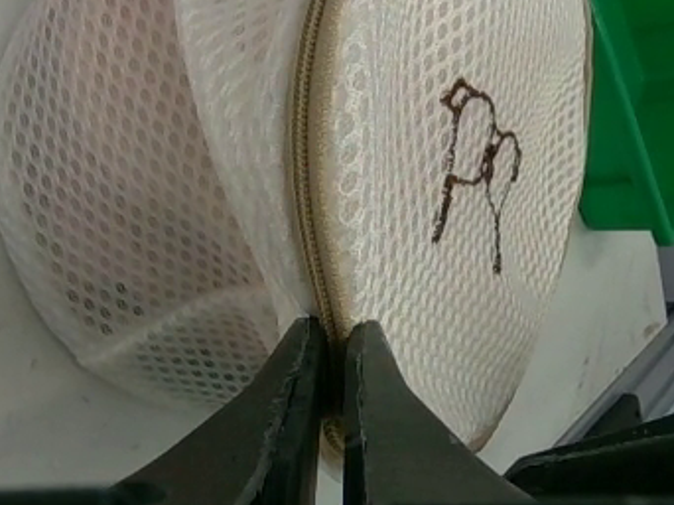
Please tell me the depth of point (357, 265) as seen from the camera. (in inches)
5.8in
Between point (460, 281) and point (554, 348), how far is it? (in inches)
13.4in
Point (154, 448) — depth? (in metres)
0.256m
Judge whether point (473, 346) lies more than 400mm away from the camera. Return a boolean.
false
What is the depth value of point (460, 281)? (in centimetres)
18.6cm
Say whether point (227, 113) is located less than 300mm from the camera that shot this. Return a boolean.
true
